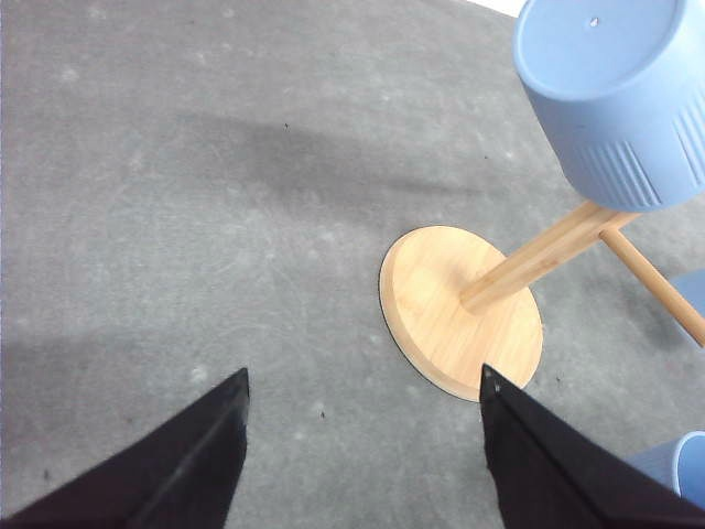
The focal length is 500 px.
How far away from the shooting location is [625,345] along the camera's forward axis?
490 mm

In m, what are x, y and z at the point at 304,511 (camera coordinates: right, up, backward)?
(-0.035, -0.141, -0.285)

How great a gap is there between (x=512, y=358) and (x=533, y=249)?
0.332 ft

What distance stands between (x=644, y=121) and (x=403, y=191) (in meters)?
0.28

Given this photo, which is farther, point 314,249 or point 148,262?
point 314,249

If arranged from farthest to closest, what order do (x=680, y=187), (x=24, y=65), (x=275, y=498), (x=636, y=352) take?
(x=636, y=352) > (x=24, y=65) > (x=275, y=498) > (x=680, y=187)

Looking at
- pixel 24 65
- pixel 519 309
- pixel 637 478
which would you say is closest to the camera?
pixel 637 478

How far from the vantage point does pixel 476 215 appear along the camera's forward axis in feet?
1.60

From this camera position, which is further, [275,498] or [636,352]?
[636,352]

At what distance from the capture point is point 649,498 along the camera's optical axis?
0.07 meters

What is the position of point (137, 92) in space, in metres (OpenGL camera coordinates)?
(-0.173, 0.129, -0.379)

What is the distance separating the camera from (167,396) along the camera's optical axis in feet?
0.93

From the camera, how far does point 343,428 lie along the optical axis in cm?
32.0

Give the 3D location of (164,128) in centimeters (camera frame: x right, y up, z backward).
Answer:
(-15.0, 10.1, -37.4)

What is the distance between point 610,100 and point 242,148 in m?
0.29

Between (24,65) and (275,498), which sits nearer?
(275,498)

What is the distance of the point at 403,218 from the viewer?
0.44m

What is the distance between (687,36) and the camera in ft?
0.54

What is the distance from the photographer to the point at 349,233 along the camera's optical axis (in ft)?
1.33

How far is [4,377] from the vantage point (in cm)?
25.4

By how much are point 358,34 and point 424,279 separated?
309 mm

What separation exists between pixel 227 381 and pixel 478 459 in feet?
0.92

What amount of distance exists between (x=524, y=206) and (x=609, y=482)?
0.48 m
